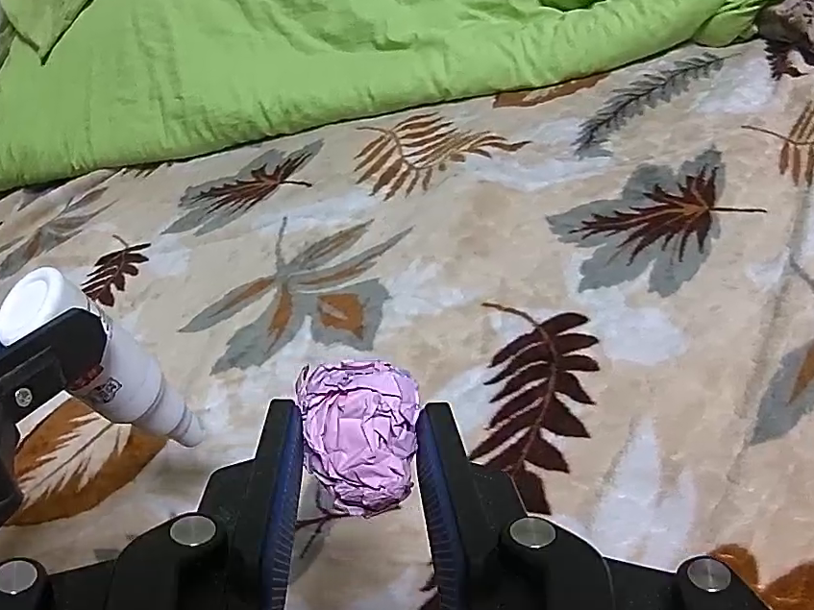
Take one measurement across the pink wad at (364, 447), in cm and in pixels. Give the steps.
Physical size ≈ 3.2 cm
Opposite edges: (352, 361), (374, 513)
Apparent size = √((374 − 352)² + (513 − 361)²) = 154 px
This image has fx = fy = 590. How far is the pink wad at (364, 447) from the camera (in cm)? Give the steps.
Distance from the camera = focal length × physical size / apparent size = 590 × 3.2 / 154 = 12.3 cm
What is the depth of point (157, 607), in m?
0.063
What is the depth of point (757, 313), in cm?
26.3
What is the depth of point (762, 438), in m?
0.210
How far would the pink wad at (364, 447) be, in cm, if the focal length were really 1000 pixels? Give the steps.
Distance from the camera = focal length × physical size / apparent size = 1000 × 3.2 / 154 = 20.8 cm
